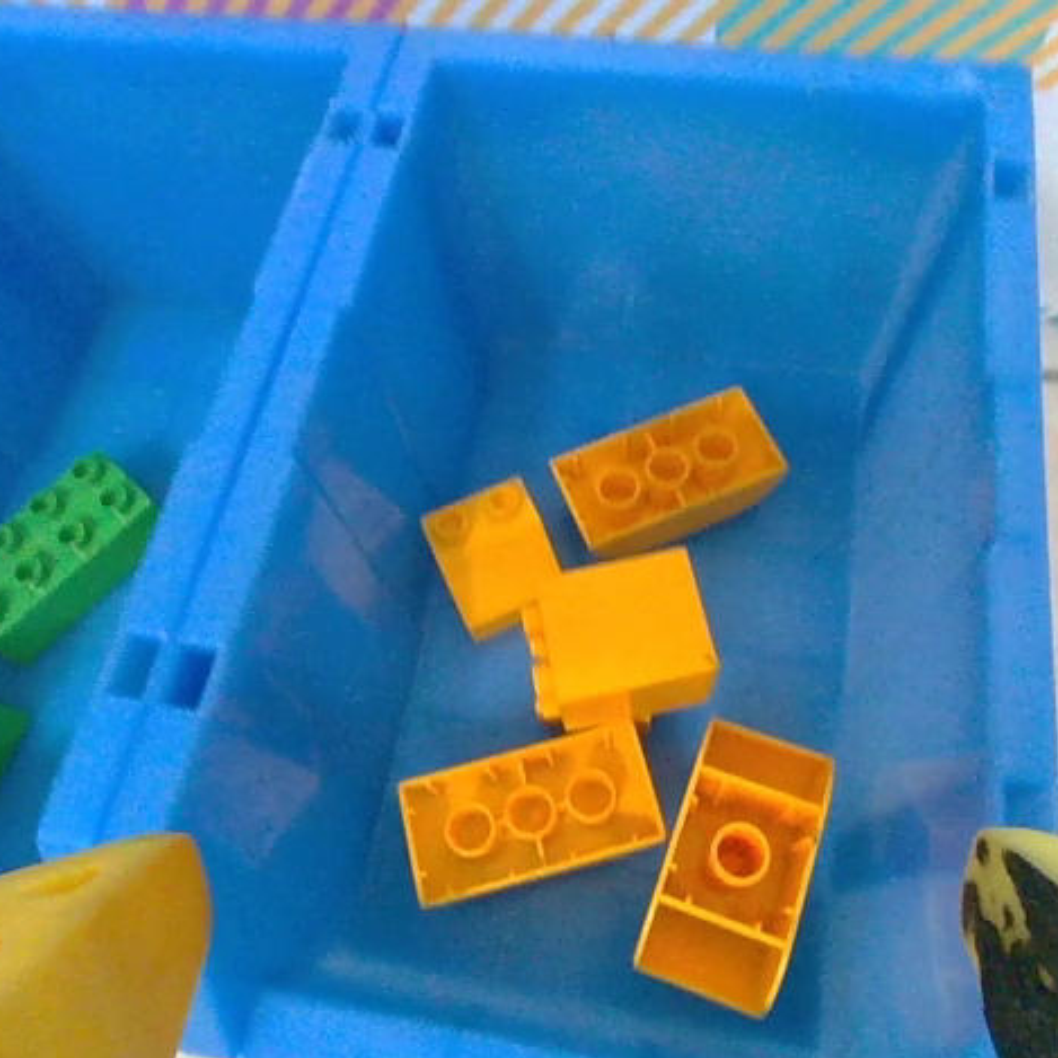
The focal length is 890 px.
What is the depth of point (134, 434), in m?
0.308
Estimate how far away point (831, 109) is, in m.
0.208
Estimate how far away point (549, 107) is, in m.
0.220
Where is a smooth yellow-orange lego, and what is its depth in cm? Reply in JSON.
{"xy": [558, 806], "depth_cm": 22.8}
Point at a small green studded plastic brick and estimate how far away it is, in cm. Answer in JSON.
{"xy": [46, 565], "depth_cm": 26.7}
